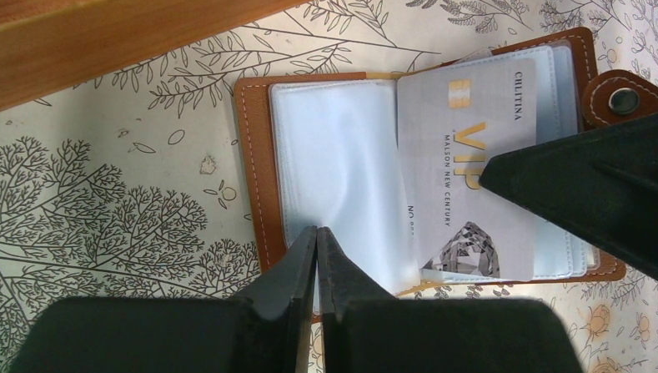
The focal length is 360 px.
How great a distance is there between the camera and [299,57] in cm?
15.6

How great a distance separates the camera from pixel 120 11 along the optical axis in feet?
0.32

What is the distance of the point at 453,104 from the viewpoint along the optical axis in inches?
5.87

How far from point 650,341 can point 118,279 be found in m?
0.32

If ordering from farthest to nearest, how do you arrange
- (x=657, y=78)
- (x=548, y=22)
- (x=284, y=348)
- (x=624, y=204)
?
(x=657, y=78) → (x=548, y=22) → (x=624, y=204) → (x=284, y=348)

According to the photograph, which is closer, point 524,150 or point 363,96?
point 524,150

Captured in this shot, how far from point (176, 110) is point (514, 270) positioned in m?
0.15

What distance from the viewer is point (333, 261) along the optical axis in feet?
0.34

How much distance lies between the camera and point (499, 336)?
0.104 ft

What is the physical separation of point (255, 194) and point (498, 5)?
0.17m

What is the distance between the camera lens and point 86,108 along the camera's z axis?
0.13m

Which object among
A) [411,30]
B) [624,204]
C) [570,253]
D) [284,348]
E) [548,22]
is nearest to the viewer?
[284,348]

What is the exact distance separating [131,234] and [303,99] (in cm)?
8.3

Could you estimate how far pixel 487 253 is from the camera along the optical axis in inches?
5.83

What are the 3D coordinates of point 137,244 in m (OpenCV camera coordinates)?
(-0.071, 0.021, 0.130)

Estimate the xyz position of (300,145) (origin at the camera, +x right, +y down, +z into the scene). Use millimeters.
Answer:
(-11, -16, 145)

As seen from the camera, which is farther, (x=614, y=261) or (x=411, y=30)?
(x=411, y=30)

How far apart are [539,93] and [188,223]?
147 millimetres

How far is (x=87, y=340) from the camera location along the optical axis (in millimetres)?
31

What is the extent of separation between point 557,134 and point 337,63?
95 millimetres

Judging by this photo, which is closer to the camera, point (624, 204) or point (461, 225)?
point (624, 204)

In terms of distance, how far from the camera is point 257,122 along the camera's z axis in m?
0.14

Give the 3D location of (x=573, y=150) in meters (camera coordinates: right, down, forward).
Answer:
(0.083, -0.012, 0.123)
